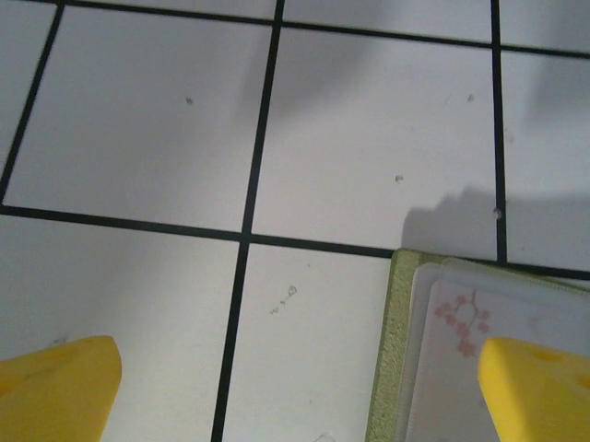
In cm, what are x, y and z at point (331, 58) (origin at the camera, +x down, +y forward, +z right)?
(-7.3, 16.1, 1.7)

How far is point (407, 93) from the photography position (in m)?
0.157

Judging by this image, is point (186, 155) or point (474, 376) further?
point (186, 155)

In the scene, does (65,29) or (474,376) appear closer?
(474,376)

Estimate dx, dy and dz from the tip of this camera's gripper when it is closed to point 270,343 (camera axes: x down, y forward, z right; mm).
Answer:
(9, 38, -10)

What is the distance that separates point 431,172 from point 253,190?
0.073 m

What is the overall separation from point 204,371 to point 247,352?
0.017 meters

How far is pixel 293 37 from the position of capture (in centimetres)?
16.3

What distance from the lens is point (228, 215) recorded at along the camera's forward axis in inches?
5.63

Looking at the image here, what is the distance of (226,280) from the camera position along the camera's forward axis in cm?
13.7

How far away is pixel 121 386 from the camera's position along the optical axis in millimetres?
128

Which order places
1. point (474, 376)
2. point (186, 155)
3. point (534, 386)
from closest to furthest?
point (534, 386)
point (474, 376)
point (186, 155)

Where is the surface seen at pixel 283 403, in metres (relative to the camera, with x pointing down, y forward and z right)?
(0.063, 0.127, -0.003)

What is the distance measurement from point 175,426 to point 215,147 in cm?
10.5

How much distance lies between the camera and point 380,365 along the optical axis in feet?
0.427

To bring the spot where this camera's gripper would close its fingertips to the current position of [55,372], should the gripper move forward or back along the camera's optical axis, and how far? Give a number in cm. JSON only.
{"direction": "back", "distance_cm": 2.2}

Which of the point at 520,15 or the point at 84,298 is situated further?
the point at 520,15

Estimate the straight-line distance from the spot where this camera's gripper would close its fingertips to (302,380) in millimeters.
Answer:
42

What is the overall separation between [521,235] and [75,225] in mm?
175

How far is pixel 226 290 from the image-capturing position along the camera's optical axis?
0.447 ft

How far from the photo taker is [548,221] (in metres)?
0.144

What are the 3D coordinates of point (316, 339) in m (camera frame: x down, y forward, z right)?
(0.042, 0.132, 0.008)

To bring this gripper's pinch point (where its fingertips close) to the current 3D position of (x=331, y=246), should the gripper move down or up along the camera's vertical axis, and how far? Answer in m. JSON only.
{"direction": "up", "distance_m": 0.025}

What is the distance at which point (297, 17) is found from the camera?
16.6cm

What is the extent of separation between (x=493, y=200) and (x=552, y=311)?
0.154 ft

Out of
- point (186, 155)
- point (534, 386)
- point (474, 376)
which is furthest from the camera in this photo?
point (186, 155)

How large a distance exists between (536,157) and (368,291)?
3.60 inches
